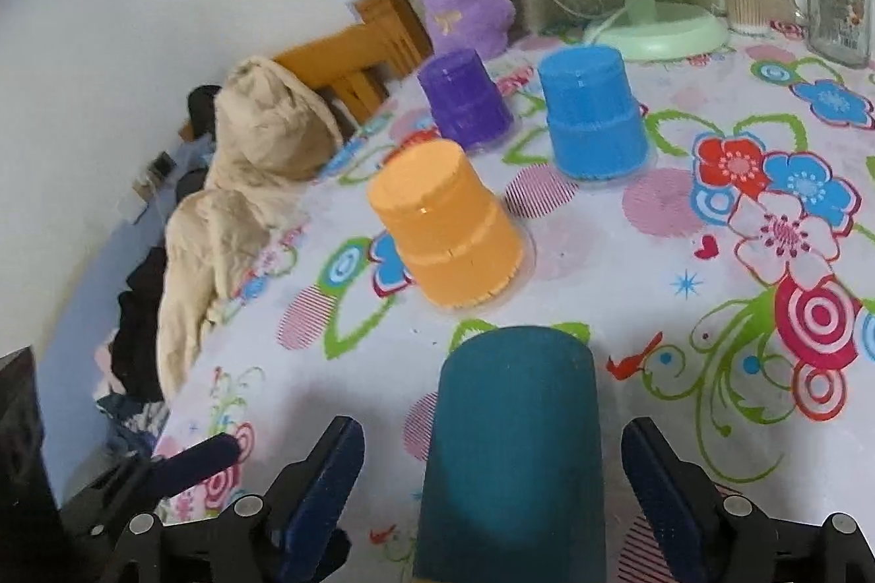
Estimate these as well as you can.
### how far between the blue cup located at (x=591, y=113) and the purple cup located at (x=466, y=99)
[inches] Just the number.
4.8

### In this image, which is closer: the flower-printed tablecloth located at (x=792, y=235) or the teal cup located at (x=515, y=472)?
teal cup

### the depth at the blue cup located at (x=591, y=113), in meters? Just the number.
0.210

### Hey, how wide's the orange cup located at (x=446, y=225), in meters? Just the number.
0.058

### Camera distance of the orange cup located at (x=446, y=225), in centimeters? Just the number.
18.8

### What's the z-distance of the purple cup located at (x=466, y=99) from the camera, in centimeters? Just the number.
28.8

